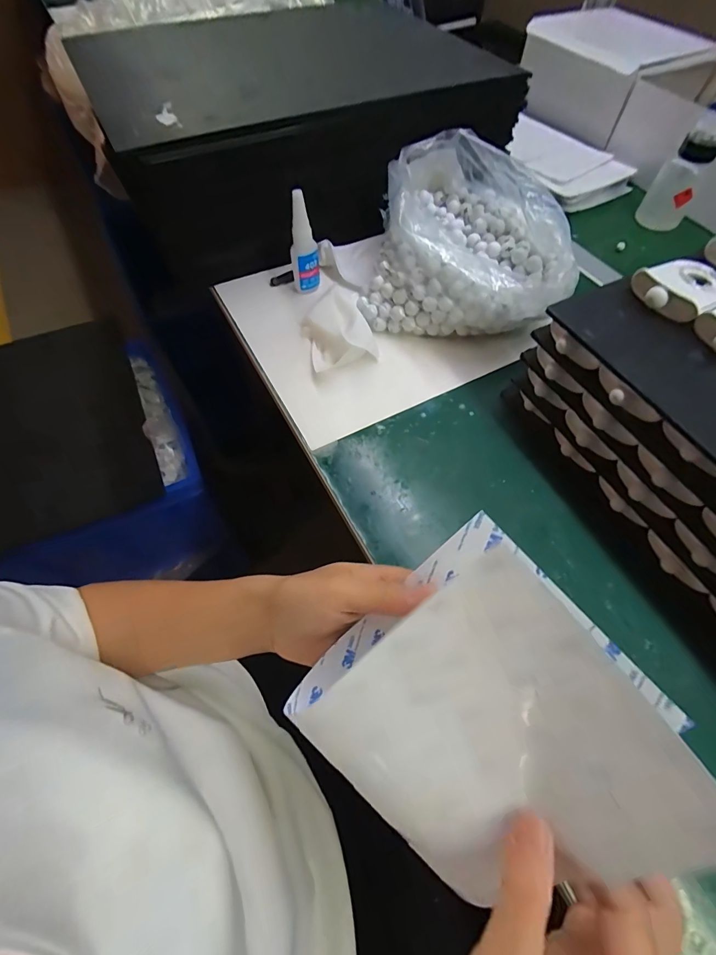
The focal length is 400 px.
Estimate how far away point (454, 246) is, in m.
0.408
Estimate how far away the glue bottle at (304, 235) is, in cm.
46.2
